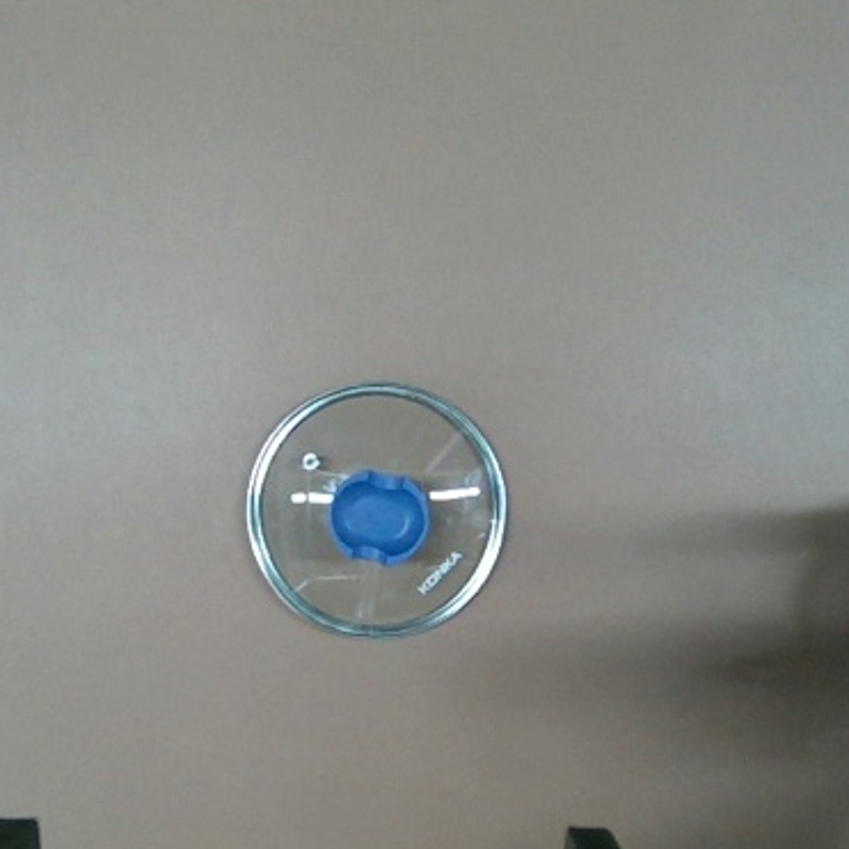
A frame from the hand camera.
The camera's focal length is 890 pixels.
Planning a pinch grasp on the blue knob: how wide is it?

0.062 m

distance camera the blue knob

0.540 m

